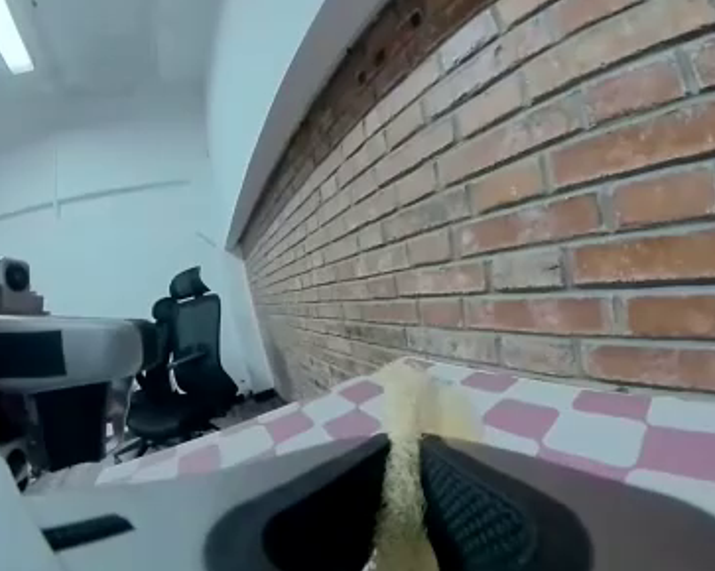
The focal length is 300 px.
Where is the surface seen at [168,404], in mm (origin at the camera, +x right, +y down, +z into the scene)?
(-1160, 702, 1615)

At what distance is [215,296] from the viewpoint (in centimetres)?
172.2

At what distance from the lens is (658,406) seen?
0.656 ft

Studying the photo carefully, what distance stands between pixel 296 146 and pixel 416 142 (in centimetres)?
64.5

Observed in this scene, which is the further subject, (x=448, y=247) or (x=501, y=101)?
(x=448, y=247)

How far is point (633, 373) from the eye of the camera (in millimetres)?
241

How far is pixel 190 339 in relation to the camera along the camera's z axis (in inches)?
67.22

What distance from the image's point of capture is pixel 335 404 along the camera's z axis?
46.8 cm

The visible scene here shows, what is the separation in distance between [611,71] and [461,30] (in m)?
0.242

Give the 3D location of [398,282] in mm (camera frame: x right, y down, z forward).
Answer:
(86, -6, 618)

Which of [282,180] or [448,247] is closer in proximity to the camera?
[448,247]

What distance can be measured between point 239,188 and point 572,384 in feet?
4.725

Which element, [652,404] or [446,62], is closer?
[652,404]

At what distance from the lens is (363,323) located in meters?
0.802

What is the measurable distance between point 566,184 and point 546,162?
0.037 metres

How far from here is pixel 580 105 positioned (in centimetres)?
24.4

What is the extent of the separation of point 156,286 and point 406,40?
8.916ft

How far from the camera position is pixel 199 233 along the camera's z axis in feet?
8.471

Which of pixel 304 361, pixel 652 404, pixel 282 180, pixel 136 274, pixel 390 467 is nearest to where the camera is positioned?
pixel 390 467

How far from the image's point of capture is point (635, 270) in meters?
0.229

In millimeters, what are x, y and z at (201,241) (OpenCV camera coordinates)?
(-1410, -400, 2587)

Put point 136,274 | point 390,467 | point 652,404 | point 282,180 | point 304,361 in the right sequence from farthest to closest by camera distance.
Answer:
point 136,274 > point 304,361 > point 282,180 > point 652,404 > point 390,467

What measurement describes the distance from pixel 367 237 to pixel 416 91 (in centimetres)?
33.3
